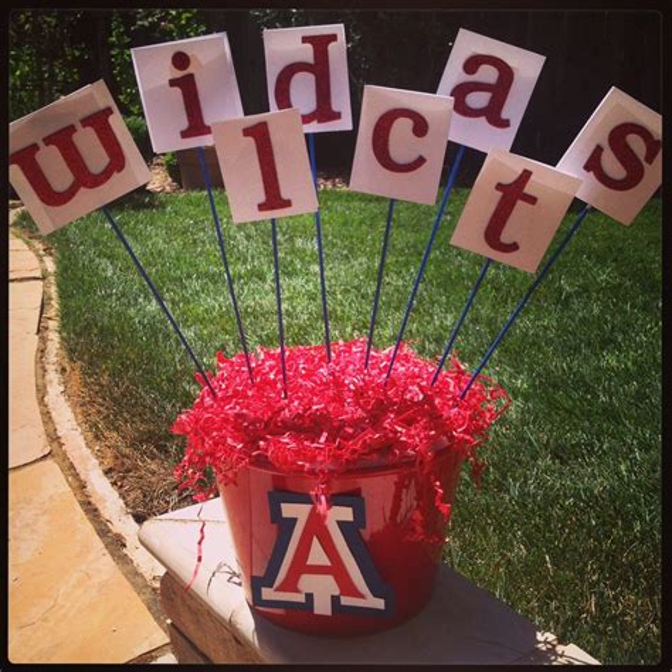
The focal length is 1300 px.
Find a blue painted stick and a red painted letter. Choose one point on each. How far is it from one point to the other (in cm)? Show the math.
Blue painted stick: pixel (426, 255), depth ≈ 122.1 cm
Red painted letter: pixel (73, 160), depth ≈ 116.9 cm
Gap in the image plane ≈ 33.2 cm
Depth gap = 122.1 - 116.9 = 5.2 cm
Distance = √(gap in the image plane² + depth gap²) = √(33.2² + 5.2²) = 33.6 cm
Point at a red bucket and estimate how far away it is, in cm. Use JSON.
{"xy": [340, 546], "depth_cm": 119.6}
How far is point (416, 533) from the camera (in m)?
1.209
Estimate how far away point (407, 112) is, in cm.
116.5
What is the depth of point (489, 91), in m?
1.203
